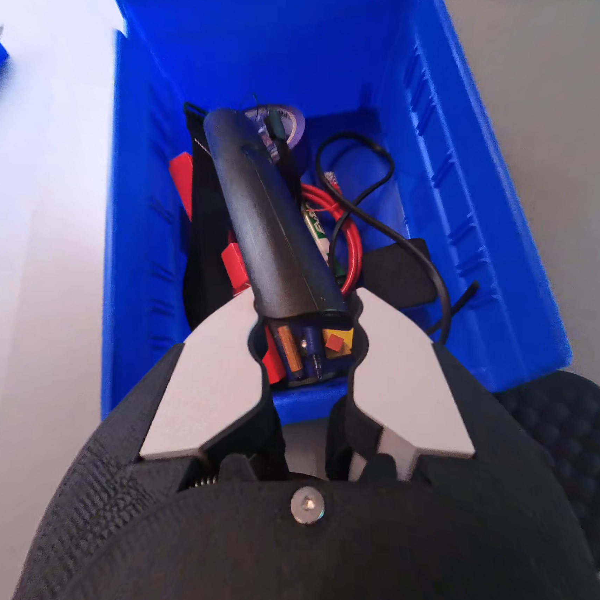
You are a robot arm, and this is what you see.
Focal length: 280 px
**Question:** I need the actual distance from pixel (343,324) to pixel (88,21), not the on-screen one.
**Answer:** Approximately 50.8 cm

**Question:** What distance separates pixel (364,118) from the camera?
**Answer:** Approximately 29.0 cm

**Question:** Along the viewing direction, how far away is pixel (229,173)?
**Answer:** Approximately 13.7 cm

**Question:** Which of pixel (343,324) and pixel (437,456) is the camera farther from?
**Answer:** Pixel (343,324)

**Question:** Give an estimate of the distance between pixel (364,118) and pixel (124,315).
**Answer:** Approximately 28.5 cm

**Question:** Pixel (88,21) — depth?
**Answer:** Approximately 36.7 cm

